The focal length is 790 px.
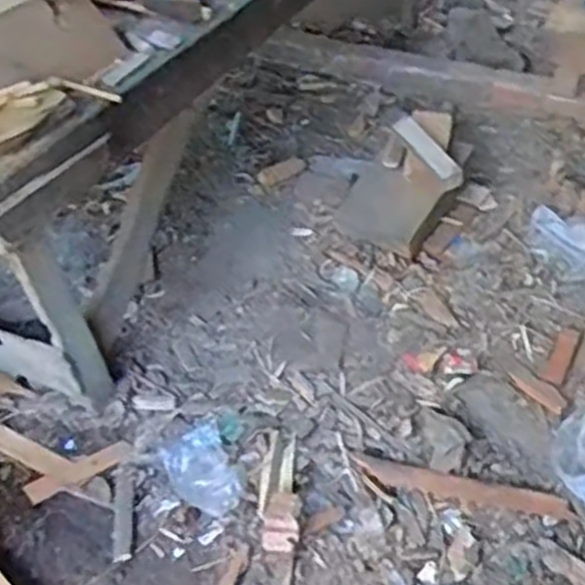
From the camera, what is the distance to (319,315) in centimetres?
199.7

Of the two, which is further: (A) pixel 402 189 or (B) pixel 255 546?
(A) pixel 402 189

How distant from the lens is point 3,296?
2126mm

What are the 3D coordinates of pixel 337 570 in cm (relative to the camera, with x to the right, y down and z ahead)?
(9.1, 53.6, 157.3)

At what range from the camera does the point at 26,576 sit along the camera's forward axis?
155.5 cm

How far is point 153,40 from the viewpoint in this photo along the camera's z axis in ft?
5.815

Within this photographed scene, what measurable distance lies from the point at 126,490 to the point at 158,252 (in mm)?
683

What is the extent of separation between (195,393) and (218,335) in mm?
169

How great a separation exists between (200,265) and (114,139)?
20.98 inches

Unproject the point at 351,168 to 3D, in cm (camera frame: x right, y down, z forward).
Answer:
(18.0, -37.6, 236.4)

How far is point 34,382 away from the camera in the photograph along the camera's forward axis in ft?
6.056

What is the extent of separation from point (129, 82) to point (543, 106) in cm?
138.3

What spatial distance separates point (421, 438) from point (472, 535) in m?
0.234

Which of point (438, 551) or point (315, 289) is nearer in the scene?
point (438, 551)

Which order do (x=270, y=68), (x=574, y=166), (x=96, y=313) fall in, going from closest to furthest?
(x=96, y=313) → (x=574, y=166) → (x=270, y=68)

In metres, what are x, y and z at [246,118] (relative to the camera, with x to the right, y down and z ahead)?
(-0.146, -0.559, 2.523)

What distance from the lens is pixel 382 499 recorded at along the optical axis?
1.671 m

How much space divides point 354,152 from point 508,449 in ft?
3.754

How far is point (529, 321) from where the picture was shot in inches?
77.21

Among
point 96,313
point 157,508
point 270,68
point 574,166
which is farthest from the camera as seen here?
point 270,68

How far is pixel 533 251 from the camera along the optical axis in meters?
2.089

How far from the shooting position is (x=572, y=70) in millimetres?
2302

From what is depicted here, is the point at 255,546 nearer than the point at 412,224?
Yes
